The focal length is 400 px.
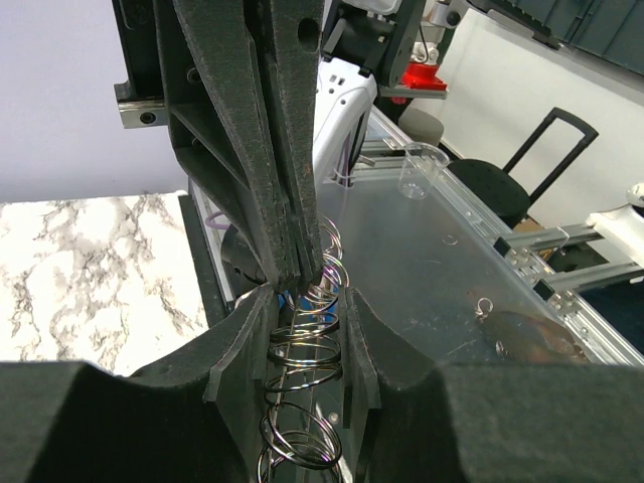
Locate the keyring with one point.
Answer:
[294, 352]

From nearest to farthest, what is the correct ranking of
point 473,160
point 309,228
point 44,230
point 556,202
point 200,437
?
point 200,437
point 309,228
point 44,230
point 473,160
point 556,202

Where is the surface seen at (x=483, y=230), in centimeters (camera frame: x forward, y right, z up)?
(78.2, 31.4, 3.1)

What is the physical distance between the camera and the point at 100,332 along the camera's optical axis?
0.461 metres

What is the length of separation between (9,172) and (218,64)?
653 mm

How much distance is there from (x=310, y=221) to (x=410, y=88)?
1.287m

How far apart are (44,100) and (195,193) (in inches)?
9.67

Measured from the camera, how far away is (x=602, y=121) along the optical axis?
1.946 meters

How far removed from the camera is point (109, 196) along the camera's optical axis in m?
0.667

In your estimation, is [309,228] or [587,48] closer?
[309,228]

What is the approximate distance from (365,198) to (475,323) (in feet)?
1.052

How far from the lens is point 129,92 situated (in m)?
0.153

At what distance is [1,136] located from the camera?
55.0cm

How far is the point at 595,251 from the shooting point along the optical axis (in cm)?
86.6

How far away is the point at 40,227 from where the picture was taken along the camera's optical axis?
56.0 centimetres

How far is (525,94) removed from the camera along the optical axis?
2280mm

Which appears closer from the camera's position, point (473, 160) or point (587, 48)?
point (473, 160)

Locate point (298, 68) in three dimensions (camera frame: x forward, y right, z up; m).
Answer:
(0.119, -0.008, 0.054)
